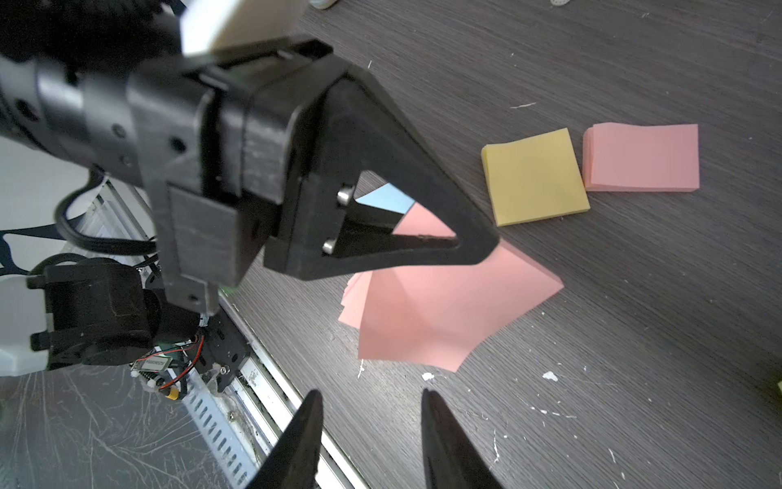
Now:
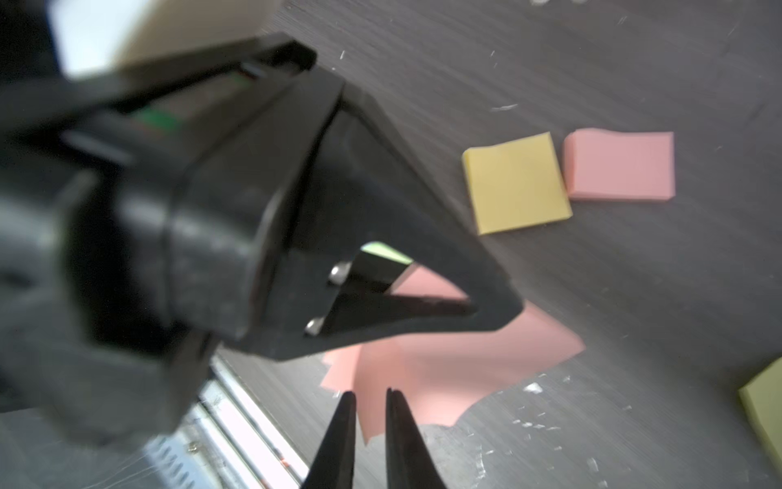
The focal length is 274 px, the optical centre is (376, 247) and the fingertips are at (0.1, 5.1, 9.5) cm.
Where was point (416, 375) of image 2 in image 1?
[418, 321]
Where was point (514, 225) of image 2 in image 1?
[530, 217]
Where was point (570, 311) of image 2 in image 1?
[587, 302]
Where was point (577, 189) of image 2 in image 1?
[594, 180]
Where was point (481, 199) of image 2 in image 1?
[497, 192]
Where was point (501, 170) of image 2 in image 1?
[518, 164]
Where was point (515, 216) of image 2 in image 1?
[531, 208]
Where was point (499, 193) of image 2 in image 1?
[516, 186]
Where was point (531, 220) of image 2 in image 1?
[547, 212]
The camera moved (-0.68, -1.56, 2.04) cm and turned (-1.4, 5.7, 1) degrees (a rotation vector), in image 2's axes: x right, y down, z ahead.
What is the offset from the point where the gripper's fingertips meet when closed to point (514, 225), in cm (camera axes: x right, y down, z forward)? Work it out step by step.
Match in image 1: (530, 217)
Lens distortion: small
Without the rotation = (530, 217) rotated by (1.4, -5.7, -1) degrees = (496, 209)
Disparity in x = 496 - 514 = -18 px
Pixels from centre = 496 - 376 = 120 px
Depth = (focal length * move right - pixels from centre * move ahead) / disparity = (274 * (-0.68) - 120 * 2.04) / (-18) = (-186.32 - 244.8) / (-18) = -431.12 / (-18) = 24.0 cm
Right of the camera ≈ 12.2 cm
Down from the camera ≈ -1.7 cm
From the fingertips = (right, down, depth) - fingertips = (12.2, -1.7, 24.0) - (0.1, 5.1, 9.5) = (12.1, -6.8, 14.5) cm
Between the fingers? no
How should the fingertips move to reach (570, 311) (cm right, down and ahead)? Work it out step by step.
Match in image 1: (587, 302)
Lens distortion: small
Without the rotation = (587, 302) rotated by (1.4, -5.7, -1) degrees = (547, 288)
Disparity in x = 547 - 570 = -23 px
Pixels from centre = 547 - 376 = 171 px
Depth = (focal length * move right - pixels from centre * move ahead) / disparity = (274 * (-0.68) - 171 * 2.04) / (-23) = (-186.32 - 348.84) / (-23) = -535.16 / (-23) = 23.3 cm
Right of the camera ≈ 16.5 cm
Down from the camera ≈ 5.1 cm
From the fingertips = (right, down, depth) - fingertips = (16.5, 5.1, 23.3) - (0.1, 5.1, 9.5) = (16.4, 0.0, 13.8) cm
Between the fingers? no
